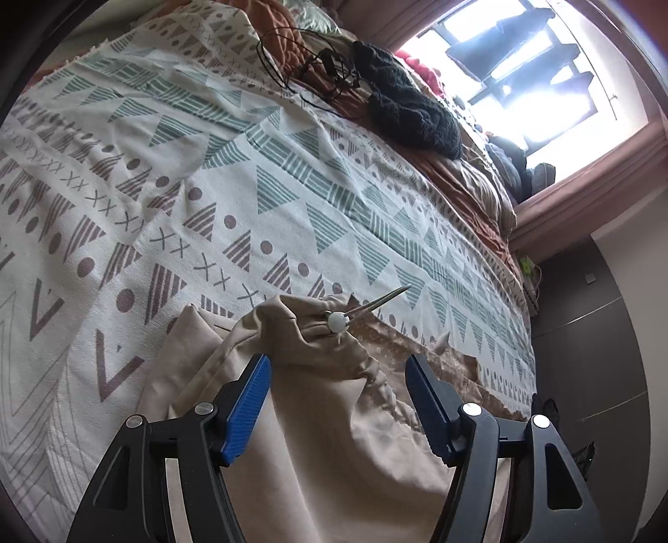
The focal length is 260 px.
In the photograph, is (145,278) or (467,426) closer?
(467,426)

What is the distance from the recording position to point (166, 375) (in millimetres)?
131

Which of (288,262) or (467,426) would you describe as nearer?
(467,426)

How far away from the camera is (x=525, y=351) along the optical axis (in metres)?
0.741

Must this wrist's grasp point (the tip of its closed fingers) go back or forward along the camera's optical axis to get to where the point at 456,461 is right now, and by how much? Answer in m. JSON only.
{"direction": "back", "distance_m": 0.071}

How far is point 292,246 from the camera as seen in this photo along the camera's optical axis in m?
0.274

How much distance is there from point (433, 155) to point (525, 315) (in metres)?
0.774

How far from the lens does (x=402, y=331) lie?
0.328 meters

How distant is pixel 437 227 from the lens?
0.580 meters

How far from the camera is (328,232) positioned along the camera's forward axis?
0.323 metres

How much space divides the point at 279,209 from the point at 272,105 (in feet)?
0.810

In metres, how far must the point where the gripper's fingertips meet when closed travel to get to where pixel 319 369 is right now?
0.060

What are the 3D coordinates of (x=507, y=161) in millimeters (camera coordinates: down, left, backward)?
(-926, -1234, -1367)

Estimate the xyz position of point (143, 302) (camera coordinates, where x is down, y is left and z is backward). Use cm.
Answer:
(0.8, 13.6, -14.6)

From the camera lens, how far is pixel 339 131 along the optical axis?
0.461 metres

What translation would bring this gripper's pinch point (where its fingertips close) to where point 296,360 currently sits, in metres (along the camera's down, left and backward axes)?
(0.015, 0.028, -0.048)

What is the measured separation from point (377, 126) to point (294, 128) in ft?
1.108

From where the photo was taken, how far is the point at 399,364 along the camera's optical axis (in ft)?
0.879

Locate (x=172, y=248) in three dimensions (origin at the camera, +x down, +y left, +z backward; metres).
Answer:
(-0.033, 0.130, -0.174)

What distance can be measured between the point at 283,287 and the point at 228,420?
0.592 ft

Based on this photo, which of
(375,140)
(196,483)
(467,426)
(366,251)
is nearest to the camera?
(196,483)

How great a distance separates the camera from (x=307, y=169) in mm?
354

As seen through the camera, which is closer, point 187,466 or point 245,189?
point 187,466

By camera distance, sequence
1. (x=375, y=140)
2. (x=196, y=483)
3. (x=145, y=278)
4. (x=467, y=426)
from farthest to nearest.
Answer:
(x=375, y=140) → (x=145, y=278) → (x=467, y=426) → (x=196, y=483)

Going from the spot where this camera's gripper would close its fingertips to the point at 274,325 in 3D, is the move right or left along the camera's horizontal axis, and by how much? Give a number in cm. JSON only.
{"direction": "left", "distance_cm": 4.1}

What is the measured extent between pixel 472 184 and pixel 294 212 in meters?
0.866

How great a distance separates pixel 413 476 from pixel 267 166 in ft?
1.258
